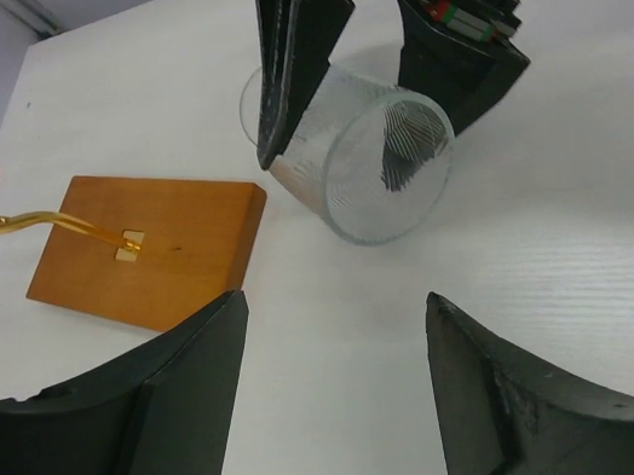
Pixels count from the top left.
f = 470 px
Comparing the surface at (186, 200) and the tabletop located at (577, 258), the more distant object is the surface at (186, 200).
